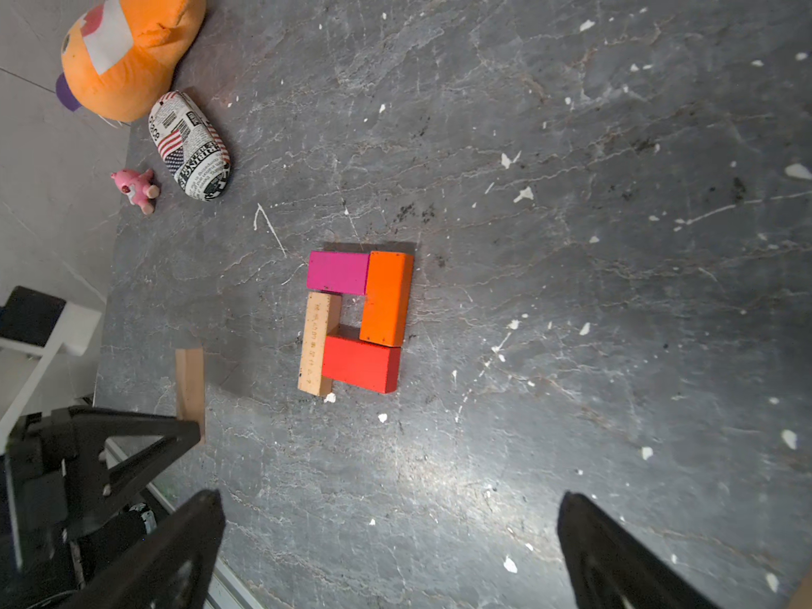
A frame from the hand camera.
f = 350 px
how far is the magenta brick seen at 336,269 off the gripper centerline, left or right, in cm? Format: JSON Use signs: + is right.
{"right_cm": -4.7}
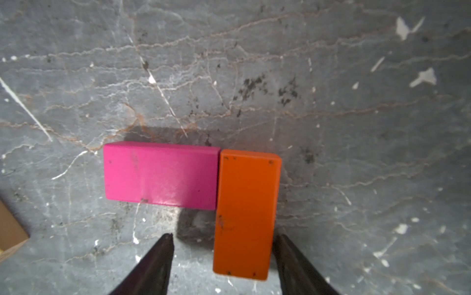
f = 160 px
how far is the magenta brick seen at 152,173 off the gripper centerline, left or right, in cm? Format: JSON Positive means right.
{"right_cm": -3.8}
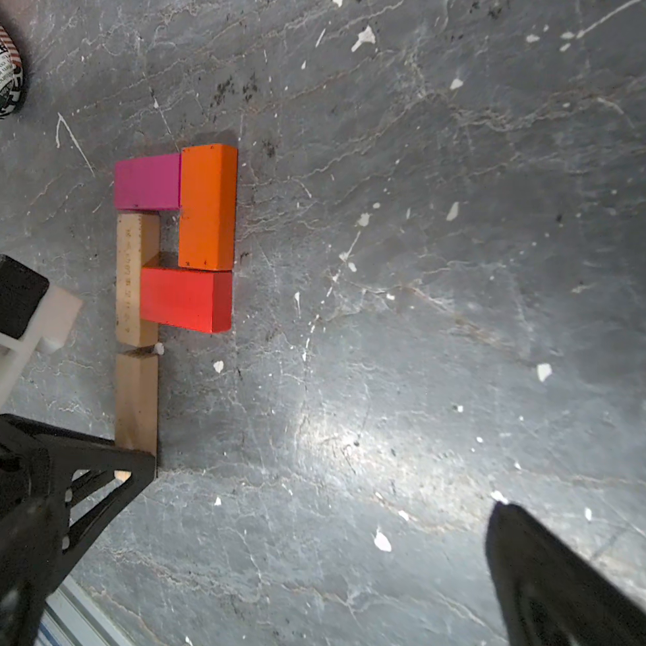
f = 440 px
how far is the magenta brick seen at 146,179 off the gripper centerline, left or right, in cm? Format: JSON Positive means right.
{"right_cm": -7.9}
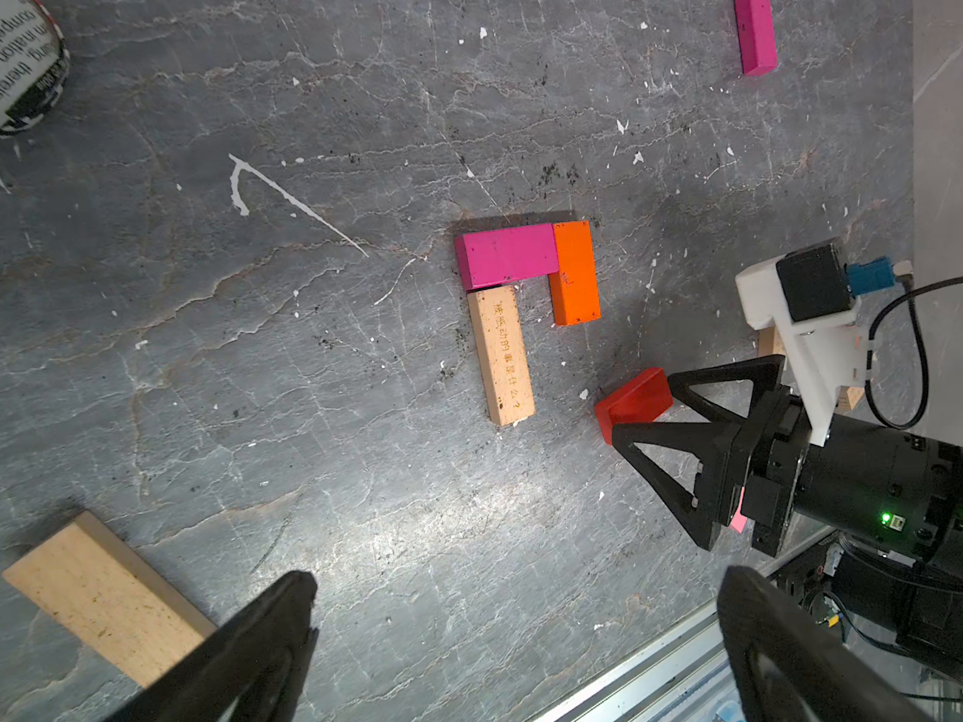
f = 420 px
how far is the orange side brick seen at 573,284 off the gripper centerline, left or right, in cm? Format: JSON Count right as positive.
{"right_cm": 3.5}
